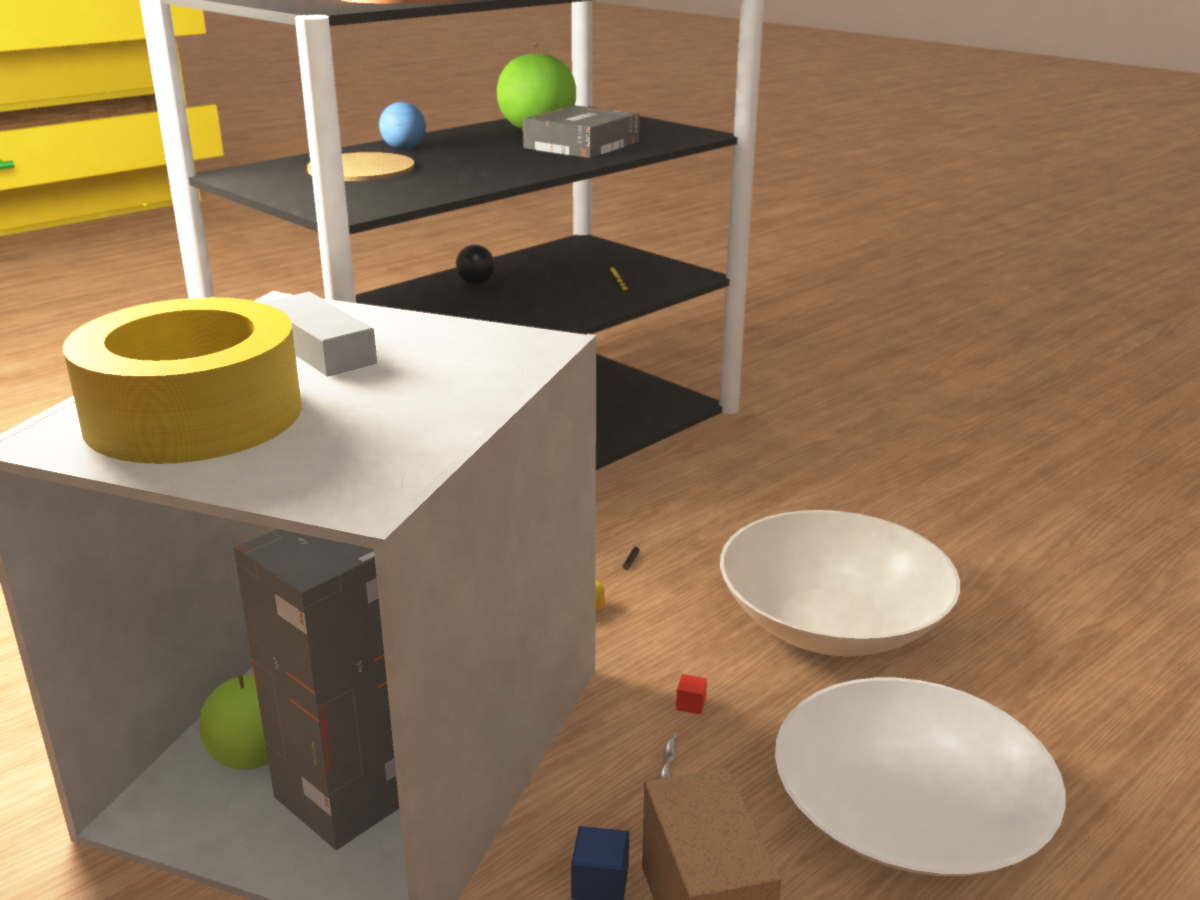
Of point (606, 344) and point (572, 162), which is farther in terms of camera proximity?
point (606, 344)

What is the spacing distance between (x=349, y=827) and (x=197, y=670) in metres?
0.18

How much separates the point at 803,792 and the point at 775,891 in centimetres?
13.1

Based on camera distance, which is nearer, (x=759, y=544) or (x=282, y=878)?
(x=282, y=878)

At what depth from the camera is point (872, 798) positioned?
0.74 meters

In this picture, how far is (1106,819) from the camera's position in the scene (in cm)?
73.2

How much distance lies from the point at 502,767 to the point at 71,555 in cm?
28.2

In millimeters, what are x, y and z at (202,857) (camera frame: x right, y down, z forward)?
(-238, 244, 694)

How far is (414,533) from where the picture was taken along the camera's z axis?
0.55 m

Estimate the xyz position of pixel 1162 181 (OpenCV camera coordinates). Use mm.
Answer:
(1087, -519, 2235)

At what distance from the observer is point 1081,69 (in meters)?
3.49

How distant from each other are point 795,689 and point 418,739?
1.157 feet

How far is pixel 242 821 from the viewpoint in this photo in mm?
720

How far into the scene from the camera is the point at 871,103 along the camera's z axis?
2.97 m

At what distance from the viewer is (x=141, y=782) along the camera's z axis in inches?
29.55

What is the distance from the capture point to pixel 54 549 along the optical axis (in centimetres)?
65.4

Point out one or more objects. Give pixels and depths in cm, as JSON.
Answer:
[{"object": "box", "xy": [581, 131], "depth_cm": 105.1}]
